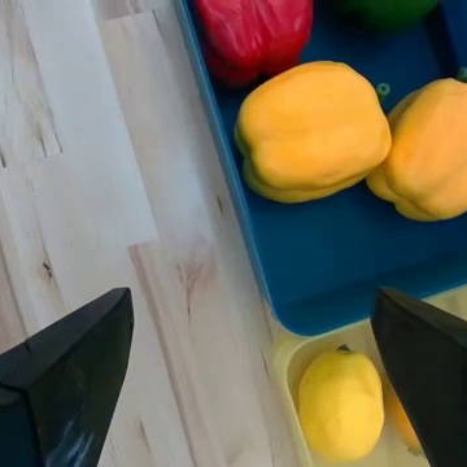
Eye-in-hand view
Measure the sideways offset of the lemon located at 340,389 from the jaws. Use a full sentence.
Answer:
Seen from the wrist camera, the lemon located at 340,389 is offset from the fingertips by 6.0 cm to the right.
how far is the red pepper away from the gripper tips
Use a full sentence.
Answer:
Distance from the claw tips to the red pepper is estimated at 17.4 cm.
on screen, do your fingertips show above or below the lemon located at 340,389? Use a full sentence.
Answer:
In the image, the fingertips are above the lemon located at 340,389.
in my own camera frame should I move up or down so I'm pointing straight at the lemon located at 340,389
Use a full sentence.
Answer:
As shown by the wrist cam, the gripper reaches the lemon located at 340,389 in aim by moving down.
